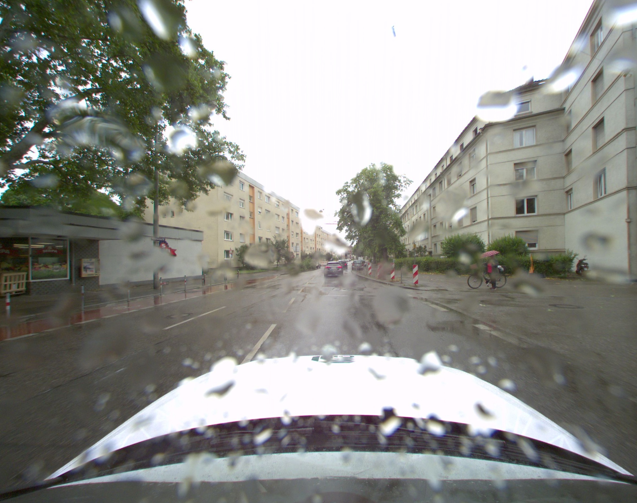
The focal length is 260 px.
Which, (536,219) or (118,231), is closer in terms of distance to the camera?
(118,231)

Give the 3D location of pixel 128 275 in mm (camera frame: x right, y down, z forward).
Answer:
(-12707, 1588, 17975)

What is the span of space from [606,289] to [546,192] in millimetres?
14840

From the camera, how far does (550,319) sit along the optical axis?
5.64 metres

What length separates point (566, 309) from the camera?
660cm

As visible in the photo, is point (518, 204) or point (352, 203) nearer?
point (518, 204)

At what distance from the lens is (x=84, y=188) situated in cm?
1497

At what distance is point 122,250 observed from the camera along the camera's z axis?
1765 centimetres

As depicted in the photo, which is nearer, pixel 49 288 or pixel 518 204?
pixel 49 288

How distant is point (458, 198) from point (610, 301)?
26.6 m

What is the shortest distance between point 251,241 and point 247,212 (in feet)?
16.6

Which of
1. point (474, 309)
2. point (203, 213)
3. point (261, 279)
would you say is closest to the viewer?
point (474, 309)

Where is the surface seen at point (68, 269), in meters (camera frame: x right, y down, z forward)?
(-13.50, 0.99, 14.67)

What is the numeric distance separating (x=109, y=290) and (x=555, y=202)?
3331cm

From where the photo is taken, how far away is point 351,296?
74.7 feet

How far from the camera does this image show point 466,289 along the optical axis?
11.6m

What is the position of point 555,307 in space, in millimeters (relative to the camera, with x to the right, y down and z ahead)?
(6583, 1530, 6920)

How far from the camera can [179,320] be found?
7014 mm

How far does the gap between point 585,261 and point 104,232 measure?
2912 cm

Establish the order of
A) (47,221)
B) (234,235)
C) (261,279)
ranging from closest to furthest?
(47,221)
(234,235)
(261,279)

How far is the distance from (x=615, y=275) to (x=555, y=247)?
7.87m

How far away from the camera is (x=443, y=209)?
127 ft

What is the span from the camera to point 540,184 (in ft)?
70.9
